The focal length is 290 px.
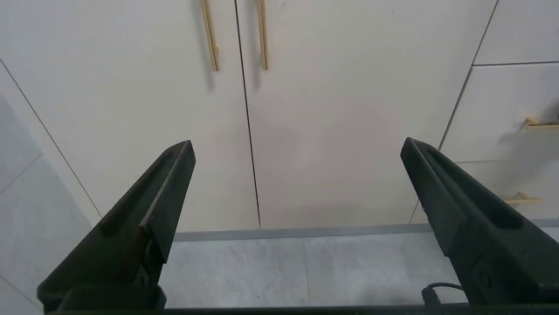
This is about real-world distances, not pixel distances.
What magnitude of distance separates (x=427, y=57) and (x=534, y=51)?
192 millimetres

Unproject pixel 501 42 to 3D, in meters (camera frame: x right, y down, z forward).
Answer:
(0.379, -0.201, 0.473)

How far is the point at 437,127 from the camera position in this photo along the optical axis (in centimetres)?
57.6

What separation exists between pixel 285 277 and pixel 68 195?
0.552m

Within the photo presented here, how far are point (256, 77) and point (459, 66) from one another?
0.361 m

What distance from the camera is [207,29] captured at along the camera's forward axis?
1.375 feet

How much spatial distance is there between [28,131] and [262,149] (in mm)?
443

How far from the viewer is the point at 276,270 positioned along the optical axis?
0.763 meters

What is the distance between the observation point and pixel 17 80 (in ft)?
1.527

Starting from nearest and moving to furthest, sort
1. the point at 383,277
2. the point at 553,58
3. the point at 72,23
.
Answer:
1. the point at 72,23
2. the point at 553,58
3. the point at 383,277

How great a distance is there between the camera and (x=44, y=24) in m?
0.415

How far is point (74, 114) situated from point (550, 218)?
1227mm

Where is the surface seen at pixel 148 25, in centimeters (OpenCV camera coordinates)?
(-19.6, -20.4, 42.3)

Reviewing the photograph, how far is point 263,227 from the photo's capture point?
0.742 m

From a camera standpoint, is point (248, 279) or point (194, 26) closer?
point (194, 26)

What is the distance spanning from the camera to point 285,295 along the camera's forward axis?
2.354 feet

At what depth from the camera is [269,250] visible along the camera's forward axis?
807mm

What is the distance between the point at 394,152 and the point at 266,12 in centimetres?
38.6

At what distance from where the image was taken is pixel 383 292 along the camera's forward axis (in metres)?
0.720

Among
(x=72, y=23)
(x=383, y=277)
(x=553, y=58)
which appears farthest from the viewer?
(x=383, y=277)

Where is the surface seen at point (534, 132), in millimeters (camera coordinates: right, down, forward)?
(551, -61, 600)

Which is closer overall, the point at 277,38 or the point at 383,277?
the point at 277,38

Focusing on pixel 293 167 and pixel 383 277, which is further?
pixel 383 277
